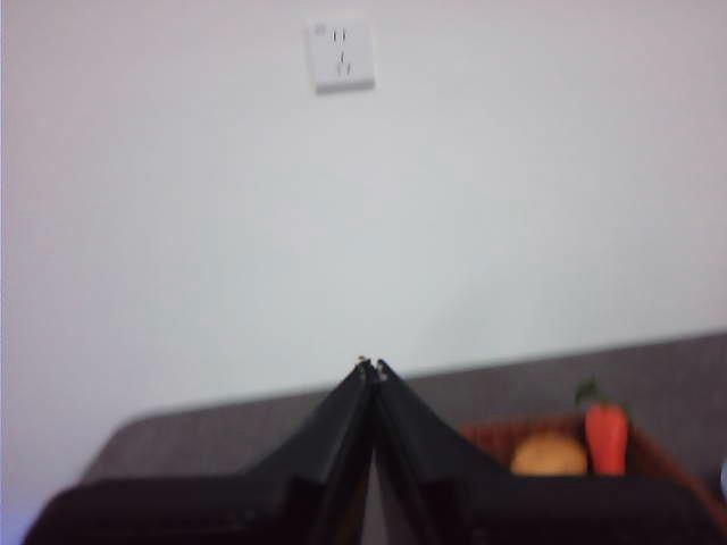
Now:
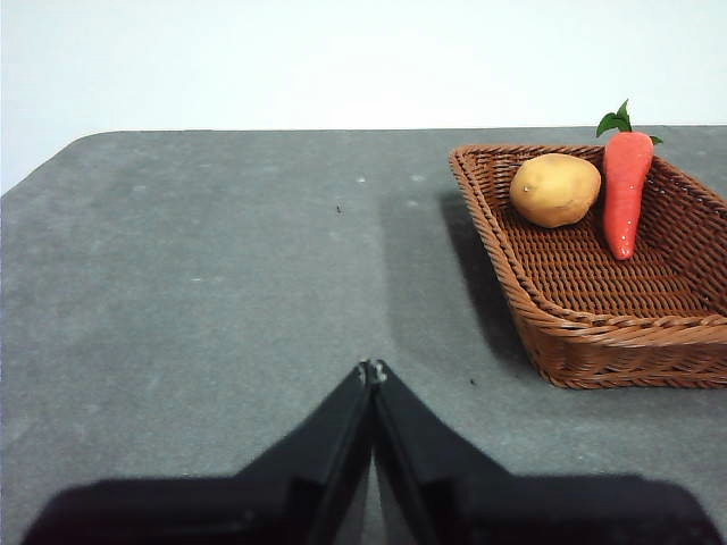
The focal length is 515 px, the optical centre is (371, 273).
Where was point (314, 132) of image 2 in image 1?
[328, 386]
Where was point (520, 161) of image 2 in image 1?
[514, 437]
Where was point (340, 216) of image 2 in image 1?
hidden
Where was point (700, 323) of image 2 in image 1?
out of view
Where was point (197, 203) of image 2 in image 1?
hidden
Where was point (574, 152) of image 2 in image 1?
[558, 427]
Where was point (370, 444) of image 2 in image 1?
on the gripper
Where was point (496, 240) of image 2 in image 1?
out of view
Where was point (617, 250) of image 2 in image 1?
hidden
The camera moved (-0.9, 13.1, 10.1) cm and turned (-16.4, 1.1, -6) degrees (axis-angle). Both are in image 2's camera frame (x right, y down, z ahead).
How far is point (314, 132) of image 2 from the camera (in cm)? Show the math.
Same point in image 1: (328, 386)
Lens distortion: small
With the camera's turn undone = (328, 386) rotated by (16.4, -1.1, 6) degrees = (315, 232)
Parallax in y = 232 − 132 = 100 px
Pixels from centre = 232 − 273 = -41 px
Depth = (focal length × move down − pixels from centre × move ahead) ÷ parallax = (515 × 13.1 − (-41) × 10.1) ÷ 100 = (6746.5 − (-414.1)) ÷ 100 = 7160.6 ÷ 100 = 71.6 cm
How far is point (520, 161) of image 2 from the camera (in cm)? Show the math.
Same point in image 1: (514, 437)
Lens distortion: small
With the camera's turn undone = (514, 437) rotated by (16.4, -1.1, 6) degrees = (487, 297)
Parallax in y = 297 − 161 = 136 px
Pixels from centre = 297 − 273 = 24 px
Depth = (focal length × move down − pixels from centre × move ahead) ÷ parallax = (515 × 13.1 − 24 × 10.1) ÷ 136 = (6746.5 − 242.4) ÷ 136 = 6504.1 ÷ 136 = 47.8 cm
